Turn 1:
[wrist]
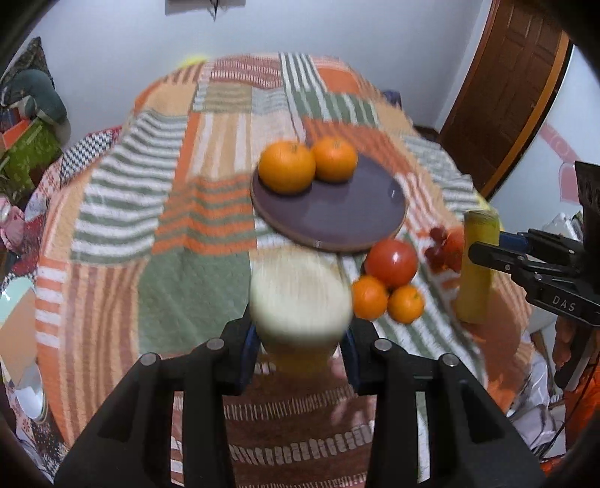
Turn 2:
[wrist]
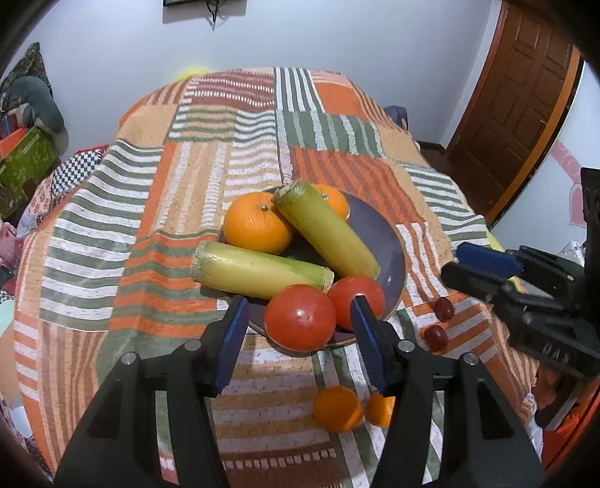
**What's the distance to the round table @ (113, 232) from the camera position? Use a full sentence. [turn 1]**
The estimated depth of the round table @ (113, 232) from the camera is 202 mm.

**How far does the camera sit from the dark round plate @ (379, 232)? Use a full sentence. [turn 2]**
The dark round plate @ (379, 232) sits 252 mm from the camera.

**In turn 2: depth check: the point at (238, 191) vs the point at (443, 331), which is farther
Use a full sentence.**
Of the point at (238, 191) and the point at (443, 331), the one sitting further away is the point at (238, 191).

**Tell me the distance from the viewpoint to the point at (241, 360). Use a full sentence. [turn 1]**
The camera sees the point at (241, 360) at a depth of 71 mm.

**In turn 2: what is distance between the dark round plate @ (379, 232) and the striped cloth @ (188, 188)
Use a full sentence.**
As the crow flies, the dark round plate @ (379, 232) to the striped cloth @ (188, 188) is 248 mm.

